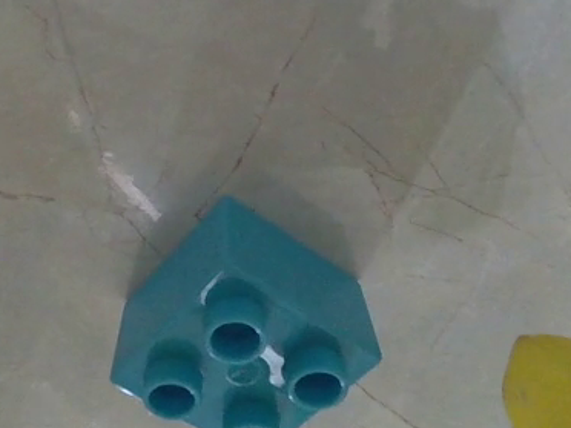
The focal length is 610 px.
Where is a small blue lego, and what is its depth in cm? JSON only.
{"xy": [246, 336], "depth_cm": 9.0}
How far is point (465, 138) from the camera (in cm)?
9.7
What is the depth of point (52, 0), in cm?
8.9
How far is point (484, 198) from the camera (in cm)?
10.2
